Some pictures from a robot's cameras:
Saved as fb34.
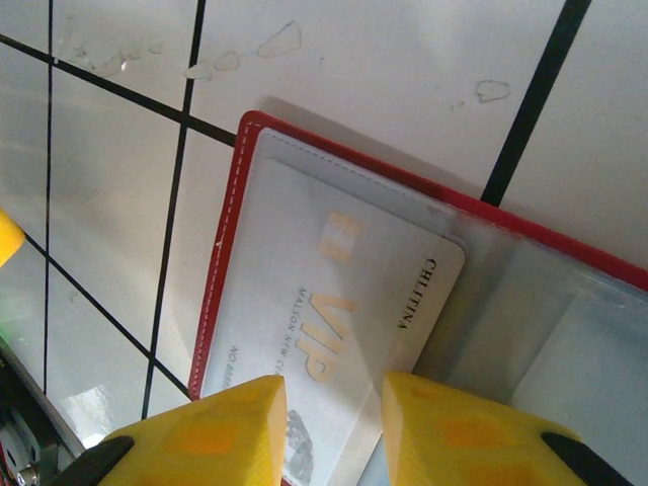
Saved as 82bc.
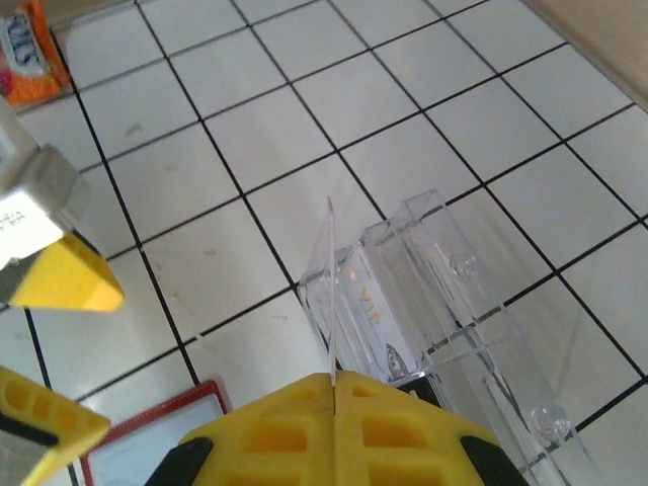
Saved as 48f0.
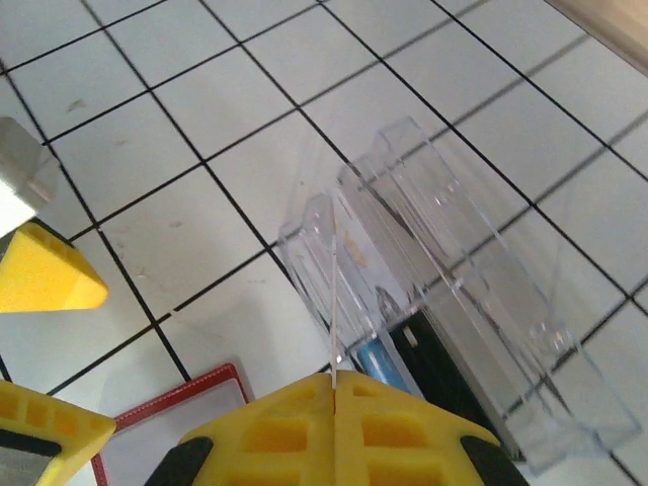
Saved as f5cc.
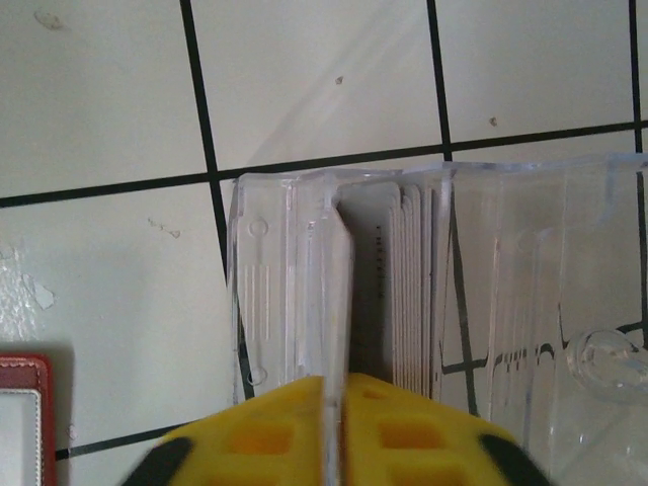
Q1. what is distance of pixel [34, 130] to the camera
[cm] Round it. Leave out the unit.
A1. 14

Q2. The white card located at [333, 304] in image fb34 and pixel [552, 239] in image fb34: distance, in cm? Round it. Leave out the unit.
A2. 5

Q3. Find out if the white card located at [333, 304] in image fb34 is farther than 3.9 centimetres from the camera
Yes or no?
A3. yes

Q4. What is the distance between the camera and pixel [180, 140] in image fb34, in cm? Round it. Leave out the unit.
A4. 13

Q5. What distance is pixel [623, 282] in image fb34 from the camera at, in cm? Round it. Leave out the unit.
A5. 7

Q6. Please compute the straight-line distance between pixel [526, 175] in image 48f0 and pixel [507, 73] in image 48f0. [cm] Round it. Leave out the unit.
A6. 12

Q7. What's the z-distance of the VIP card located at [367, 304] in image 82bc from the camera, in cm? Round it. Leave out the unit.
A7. 27

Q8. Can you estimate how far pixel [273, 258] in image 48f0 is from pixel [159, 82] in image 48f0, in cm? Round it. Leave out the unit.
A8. 21

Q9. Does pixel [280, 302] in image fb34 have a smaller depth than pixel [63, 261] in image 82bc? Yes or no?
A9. yes

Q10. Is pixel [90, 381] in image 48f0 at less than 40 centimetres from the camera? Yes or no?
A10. yes

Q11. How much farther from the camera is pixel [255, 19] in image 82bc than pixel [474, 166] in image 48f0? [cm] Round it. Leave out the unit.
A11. 11

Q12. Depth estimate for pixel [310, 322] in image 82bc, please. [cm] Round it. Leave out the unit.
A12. 32

